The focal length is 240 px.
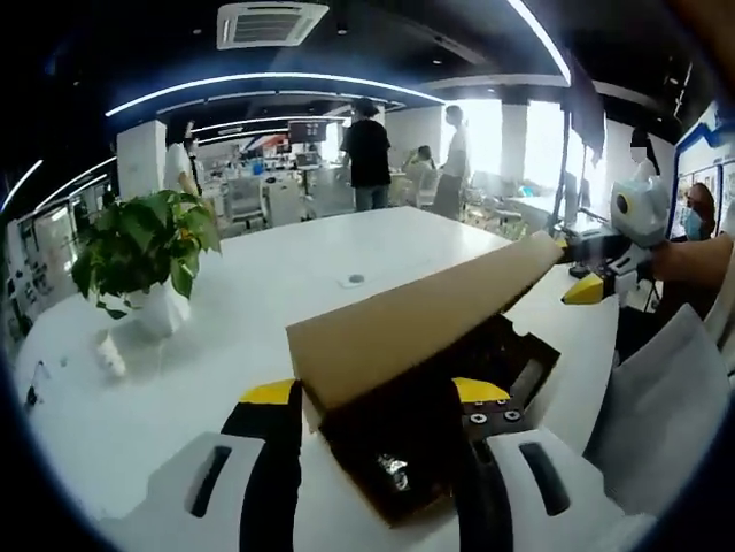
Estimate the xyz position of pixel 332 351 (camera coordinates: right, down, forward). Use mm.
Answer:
(-21, 38, 114)

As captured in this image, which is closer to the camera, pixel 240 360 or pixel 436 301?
pixel 436 301

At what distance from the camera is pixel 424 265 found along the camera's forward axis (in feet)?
2.235

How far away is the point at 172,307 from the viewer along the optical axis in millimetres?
368

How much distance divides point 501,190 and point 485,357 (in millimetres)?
4317

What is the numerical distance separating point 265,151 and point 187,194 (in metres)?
6.228

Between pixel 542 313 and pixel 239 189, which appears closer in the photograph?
pixel 542 313

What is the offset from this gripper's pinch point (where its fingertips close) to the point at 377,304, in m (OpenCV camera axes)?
(0.004, -0.033, 0.015)

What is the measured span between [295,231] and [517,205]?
84.19 inches

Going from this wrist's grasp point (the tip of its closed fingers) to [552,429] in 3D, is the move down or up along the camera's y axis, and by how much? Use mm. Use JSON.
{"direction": "down", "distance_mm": 171}

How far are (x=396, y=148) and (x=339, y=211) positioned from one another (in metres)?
4.391

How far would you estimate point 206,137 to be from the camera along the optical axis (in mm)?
4212

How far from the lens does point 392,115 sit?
5764 millimetres

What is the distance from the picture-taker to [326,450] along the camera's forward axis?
23.1 centimetres

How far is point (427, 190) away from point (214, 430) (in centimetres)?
344.3

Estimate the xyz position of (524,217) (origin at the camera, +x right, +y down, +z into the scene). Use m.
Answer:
(1.497, -0.561, 2.064)

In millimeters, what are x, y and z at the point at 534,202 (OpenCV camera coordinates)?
(1698, -754, 2104)

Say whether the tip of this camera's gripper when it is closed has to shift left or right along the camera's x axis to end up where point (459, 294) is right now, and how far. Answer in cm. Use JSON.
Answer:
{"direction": "right", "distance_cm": 5.8}

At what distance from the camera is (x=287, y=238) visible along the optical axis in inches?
34.26

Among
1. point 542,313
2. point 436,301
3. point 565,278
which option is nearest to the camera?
point 436,301

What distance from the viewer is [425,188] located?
10.632 ft

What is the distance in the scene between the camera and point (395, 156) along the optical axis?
6.088 meters

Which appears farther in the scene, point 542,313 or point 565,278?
point 565,278

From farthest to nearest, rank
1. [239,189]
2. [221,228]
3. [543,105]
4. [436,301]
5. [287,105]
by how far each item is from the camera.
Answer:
1. [287,105]
2. [543,105]
3. [221,228]
4. [239,189]
5. [436,301]

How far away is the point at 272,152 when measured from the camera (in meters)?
5.394

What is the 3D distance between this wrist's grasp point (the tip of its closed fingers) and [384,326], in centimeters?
2.4

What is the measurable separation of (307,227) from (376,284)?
21.74 inches
